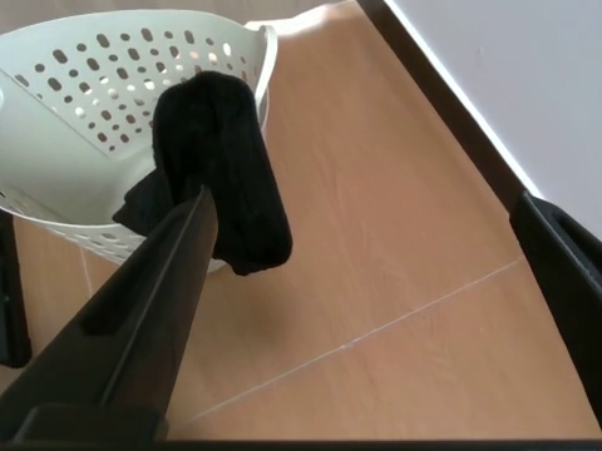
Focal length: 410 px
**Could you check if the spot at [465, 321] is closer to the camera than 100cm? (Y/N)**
Y.

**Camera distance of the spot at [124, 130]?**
Approximately 83.1cm.

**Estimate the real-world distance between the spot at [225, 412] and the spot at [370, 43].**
Approximately 93.5cm.

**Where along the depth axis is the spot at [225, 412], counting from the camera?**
Approximately 69.6cm.

